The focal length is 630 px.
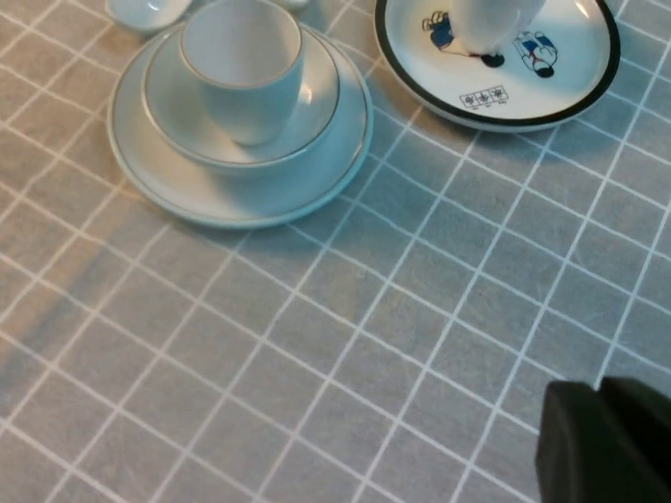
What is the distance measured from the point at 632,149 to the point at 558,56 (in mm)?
95

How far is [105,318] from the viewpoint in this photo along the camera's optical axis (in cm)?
39.9

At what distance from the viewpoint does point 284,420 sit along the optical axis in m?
0.375

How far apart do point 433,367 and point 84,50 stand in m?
0.348

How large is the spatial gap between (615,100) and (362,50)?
0.200 m

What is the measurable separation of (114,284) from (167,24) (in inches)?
8.52

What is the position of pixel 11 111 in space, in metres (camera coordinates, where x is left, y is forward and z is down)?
(0.229, 0.463, -0.099)

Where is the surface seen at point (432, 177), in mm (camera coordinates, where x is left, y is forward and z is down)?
(-69, 451, -53)

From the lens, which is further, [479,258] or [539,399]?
[479,258]

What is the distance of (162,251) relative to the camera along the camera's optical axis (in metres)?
0.419

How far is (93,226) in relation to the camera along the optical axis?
1.397 ft

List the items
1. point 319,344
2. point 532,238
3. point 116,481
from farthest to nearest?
point 532,238 → point 319,344 → point 116,481

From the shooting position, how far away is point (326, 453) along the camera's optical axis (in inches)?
14.48

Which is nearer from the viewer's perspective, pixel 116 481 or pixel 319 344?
pixel 116 481

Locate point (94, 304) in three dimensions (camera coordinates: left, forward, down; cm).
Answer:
(15.0, 40.3, 3.3)

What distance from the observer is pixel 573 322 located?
407mm

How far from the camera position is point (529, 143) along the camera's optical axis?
46.6 cm

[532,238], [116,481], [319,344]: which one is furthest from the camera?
[532,238]

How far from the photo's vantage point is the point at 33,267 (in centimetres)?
41.2

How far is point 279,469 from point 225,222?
0.157 meters

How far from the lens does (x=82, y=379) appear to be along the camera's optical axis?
1.254 ft

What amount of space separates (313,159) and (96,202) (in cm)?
14.8

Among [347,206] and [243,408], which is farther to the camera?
[347,206]
